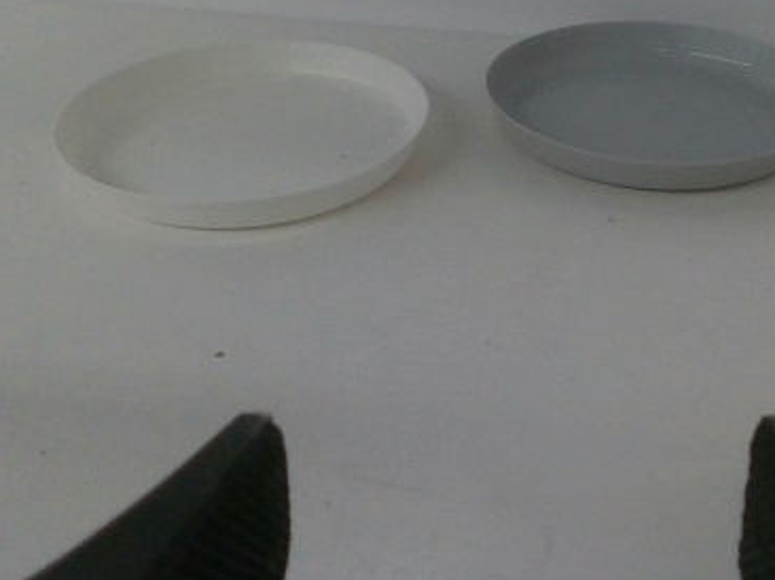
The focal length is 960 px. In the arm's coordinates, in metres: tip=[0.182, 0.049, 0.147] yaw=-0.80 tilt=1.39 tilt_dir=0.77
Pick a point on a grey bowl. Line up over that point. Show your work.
Grey bowl: pixel (657, 106)
Spot straight below the gripper: below the picture
Error right in the picture ≈ 0.094 m
Error up in the picture ≈ 0.414 m
Picture right, in the arm's axes = (cos(yaw), sin(yaw)) = (cos(-0.80), sin(-0.80)) = (0.697, -0.717)
Picture up, in the arm's axes = (-sin(yaw), cos(yaw)) = (0.717, 0.697)
Move = error right × picture right + error up × picture up = 0.094 × (0.697, -0.717) + 0.414 × (0.717, 0.697) = (0.362, 0.221) m
New position = tip + move = (0.182, 0.049) + (0.362, 0.221) = (0.544, 0.270) m
Distance to move = √(0.362² + 0.221²) = 0.424 m
Lined up before the move (within 0.02 m)? 0.424 ≥ 0.02, so no
